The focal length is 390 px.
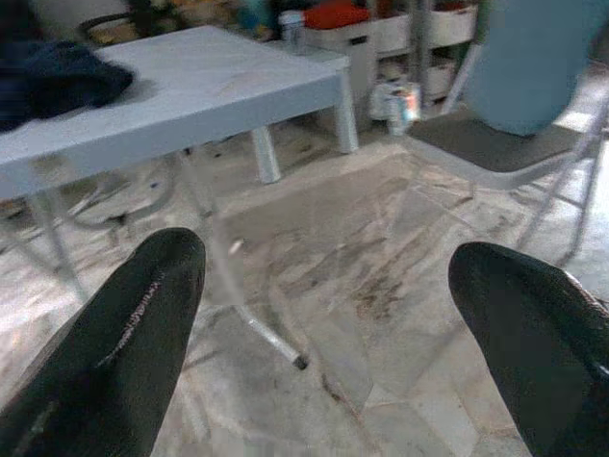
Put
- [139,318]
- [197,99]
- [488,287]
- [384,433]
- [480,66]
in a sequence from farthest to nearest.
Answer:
[480,66] → [384,433] → [197,99] → [488,287] → [139,318]

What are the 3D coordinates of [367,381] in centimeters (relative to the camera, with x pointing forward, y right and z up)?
(93.3, 15.1, -36.5)

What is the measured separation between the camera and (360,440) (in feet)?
2.739

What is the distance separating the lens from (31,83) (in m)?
0.491

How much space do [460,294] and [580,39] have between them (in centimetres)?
104.3

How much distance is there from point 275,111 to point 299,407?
0.687 meters

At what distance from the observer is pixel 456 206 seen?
145.1 cm

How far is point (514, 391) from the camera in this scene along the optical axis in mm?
78

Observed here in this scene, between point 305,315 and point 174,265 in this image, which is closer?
point 174,265

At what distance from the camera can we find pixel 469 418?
2.776 feet

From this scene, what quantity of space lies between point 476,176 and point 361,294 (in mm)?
466

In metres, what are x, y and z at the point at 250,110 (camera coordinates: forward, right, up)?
(0.484, -0.067, 0.146)

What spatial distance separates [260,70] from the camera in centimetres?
55.6

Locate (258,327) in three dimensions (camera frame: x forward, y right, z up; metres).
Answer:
(1.012, -0.120, -0.256)

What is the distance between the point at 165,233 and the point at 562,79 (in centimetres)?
106.4

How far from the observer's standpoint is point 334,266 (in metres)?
1.261

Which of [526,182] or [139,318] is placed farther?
[526,182]

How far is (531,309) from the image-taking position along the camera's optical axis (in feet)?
0.234

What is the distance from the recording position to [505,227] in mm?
1327

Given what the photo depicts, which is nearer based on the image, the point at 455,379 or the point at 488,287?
the point at 488,287

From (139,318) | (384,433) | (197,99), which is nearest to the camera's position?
(139,318)

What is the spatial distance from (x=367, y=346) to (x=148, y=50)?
0.851 metres

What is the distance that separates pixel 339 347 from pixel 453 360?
0.281 metres
